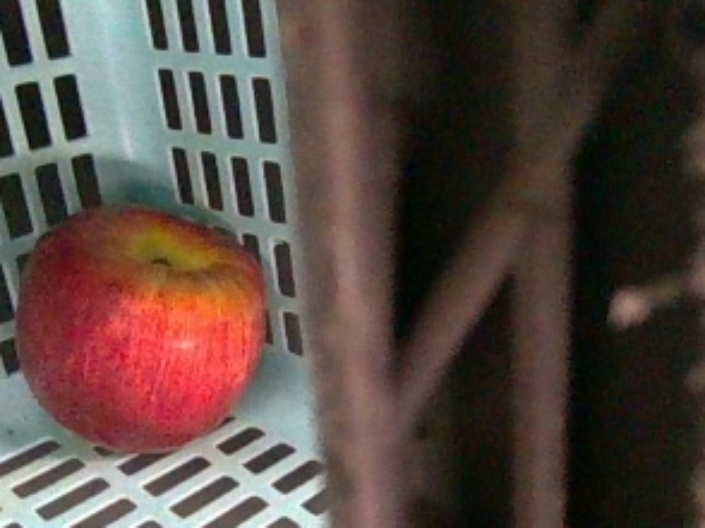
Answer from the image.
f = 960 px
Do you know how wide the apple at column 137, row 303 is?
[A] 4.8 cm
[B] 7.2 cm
B
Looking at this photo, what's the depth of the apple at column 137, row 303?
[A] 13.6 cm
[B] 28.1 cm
B
